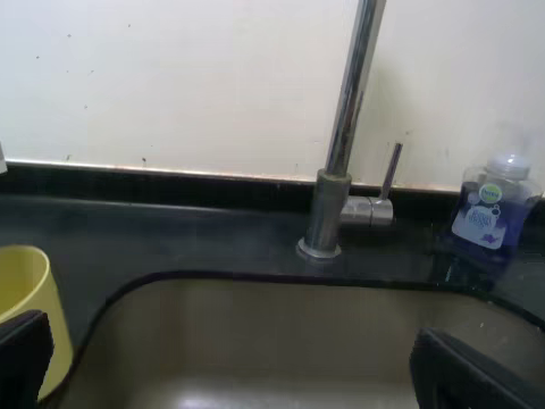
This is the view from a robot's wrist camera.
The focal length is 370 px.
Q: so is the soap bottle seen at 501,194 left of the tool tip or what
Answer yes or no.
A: No
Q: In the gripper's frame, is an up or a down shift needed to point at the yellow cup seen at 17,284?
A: In the gripper frame, pointing straight at the yellow cup seen at 17,284 requires the gripper to move down.
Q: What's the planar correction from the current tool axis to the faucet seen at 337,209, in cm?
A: The sideways and vertical offset from the gripper's axis to the faucet seen at 337,209 is 10.8 cm to the right and 11.4 cm down.
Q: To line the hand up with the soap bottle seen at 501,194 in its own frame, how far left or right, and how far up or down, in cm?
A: Move 30.2 cm to the right and 11.0 cm down.
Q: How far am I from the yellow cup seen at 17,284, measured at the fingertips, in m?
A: Estimated at 0.212 m.
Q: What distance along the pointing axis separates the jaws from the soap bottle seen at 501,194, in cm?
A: About 31.4 cm.
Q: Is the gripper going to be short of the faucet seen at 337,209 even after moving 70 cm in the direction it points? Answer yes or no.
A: No
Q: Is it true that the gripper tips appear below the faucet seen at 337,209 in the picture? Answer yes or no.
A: Yes.
